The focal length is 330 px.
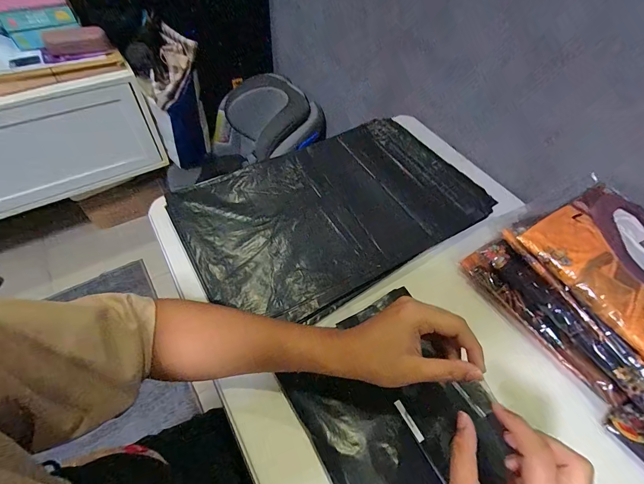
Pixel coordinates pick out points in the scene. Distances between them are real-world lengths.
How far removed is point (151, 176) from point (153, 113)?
328 millimetres

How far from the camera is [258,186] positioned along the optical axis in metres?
0.570

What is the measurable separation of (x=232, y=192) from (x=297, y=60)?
87.6cm

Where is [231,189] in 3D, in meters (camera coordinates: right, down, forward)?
(-0.155, -0.090, 0.561)

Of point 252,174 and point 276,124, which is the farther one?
point 276,124

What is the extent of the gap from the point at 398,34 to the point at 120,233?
1.337 metres

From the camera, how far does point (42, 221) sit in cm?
134.9

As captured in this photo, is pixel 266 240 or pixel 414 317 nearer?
pixel 414 317

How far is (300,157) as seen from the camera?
0.631 metres

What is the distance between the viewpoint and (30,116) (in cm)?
99.5

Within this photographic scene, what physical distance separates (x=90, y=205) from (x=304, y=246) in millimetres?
1291

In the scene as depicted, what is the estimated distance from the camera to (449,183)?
1.934 feet

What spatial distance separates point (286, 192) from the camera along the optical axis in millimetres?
568

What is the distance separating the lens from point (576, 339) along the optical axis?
0.400 metres

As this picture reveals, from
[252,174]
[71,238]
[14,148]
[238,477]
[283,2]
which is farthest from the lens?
[71,238]

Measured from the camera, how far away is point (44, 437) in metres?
0.282

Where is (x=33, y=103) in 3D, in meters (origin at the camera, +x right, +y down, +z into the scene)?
(-0.858, -0.413, 0.978)

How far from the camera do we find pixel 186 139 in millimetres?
1202

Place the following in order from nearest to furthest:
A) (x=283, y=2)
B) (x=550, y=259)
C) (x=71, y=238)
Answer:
(x=550, y=259) → (x=283, y=2) → (x=71, y=238)

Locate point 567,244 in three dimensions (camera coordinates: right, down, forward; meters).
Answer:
(0.300, 0.003, 0.402)

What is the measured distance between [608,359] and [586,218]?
0.177m

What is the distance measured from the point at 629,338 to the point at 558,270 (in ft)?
0.302

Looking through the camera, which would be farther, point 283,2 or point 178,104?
point 178,104
